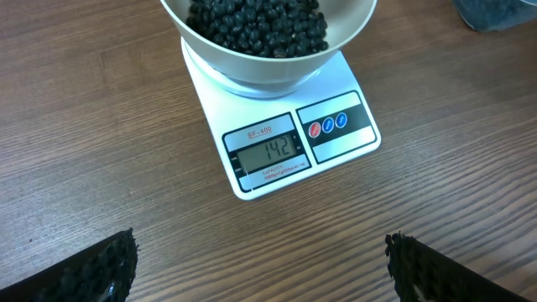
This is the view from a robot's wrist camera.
The horizontal and vertical correction to target the white bowl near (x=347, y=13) is 6.9 cm right and 7.7 cm up.
In the gripper's forward direction, the gap from the tips to the scale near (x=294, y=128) measures 16.6 cm.
The side-to-side move that centers the gripper on the scale is 2.3 cm right.
